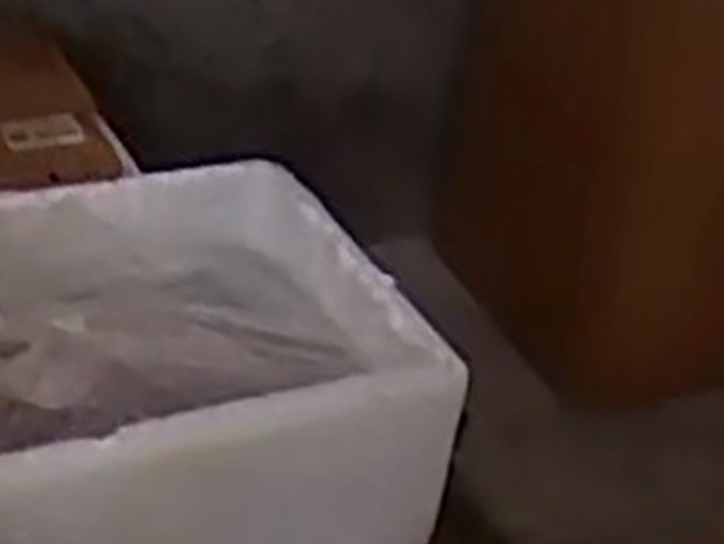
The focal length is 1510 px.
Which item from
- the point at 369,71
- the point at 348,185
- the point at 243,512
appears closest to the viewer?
the point at 243,512

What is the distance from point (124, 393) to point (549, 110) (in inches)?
39.08

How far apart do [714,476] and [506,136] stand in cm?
47.1

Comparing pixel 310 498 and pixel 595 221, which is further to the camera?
pixel 595 221

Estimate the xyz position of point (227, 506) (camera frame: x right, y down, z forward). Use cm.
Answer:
(-7.3, 12.8, 82.1)

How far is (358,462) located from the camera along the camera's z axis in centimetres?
85.8

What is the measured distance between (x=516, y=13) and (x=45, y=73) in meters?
0.532

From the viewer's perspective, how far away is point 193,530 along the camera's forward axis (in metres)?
0.822

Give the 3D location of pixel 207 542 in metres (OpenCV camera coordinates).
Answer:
(-0.086, 0.151, 0.835)

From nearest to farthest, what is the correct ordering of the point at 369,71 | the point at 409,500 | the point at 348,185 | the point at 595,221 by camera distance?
1. the point at 409,500
2. the point at 369,71
3. the point at 348,185
4. the point at 595,221

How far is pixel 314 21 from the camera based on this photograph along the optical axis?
1.510 m

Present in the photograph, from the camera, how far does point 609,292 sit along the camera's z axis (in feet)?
6.797

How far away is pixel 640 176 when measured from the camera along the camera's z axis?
6.187ft

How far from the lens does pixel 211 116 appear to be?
58.86 inches

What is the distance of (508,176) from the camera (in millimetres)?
1860

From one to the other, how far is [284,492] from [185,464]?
72 mm

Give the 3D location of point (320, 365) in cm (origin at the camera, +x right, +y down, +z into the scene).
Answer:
(-2.5, 5.7, 91.9)

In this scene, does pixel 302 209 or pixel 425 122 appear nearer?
pixel 302 209

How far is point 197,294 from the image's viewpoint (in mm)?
950

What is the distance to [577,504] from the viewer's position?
147.6 centimetres

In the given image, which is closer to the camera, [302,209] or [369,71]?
[302,209]

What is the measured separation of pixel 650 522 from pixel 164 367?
759mm

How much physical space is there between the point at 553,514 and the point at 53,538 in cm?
77.7
